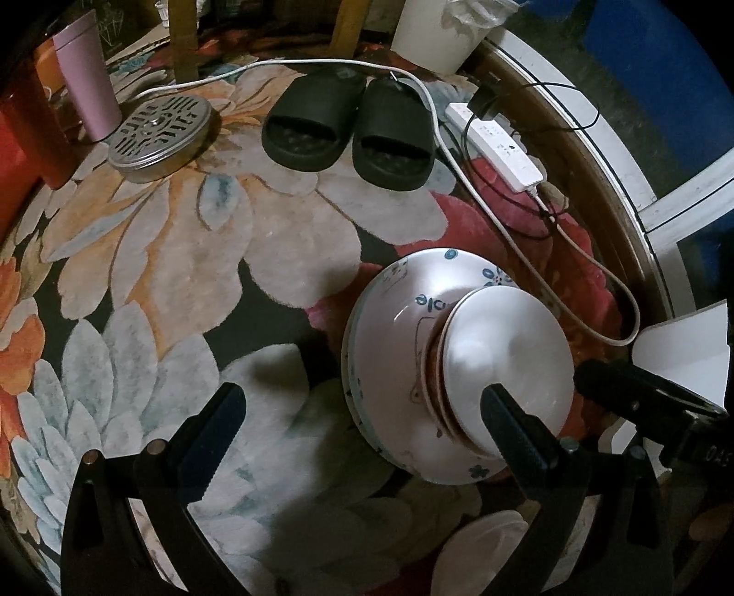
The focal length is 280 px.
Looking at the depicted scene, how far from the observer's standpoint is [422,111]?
288 millimetres

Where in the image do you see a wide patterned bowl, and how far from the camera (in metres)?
(395, 339), 0.213 metres

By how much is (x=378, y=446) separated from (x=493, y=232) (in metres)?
0.283

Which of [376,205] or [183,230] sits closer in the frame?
[183,230]

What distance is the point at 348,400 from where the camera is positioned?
19.0cm

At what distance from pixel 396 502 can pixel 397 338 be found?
0.150 m

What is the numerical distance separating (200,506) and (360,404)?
0.175 meters

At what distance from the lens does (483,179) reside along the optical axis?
345 millimetres

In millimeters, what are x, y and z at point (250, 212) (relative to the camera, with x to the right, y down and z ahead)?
(-111, -89, 246)

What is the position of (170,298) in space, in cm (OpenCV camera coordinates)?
(-17.1, -0.6, 20.5)

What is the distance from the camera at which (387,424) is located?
0.589ft

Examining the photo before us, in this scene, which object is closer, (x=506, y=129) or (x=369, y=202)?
(x=369, y=202)

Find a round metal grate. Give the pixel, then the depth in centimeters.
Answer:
[161, 133], 20.4 centimeters

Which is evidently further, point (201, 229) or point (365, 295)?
point (201, 229)

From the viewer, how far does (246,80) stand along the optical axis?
300 millimetres

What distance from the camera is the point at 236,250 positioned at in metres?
0.233

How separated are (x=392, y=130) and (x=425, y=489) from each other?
14.38 inches

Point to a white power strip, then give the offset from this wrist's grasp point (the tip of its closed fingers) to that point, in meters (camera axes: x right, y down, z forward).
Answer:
[496, 142], offset (0.201, -0.285, 0.218)

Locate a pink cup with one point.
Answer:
(87, 78)

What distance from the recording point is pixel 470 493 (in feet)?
0.723

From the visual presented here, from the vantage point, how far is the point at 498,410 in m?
0.090
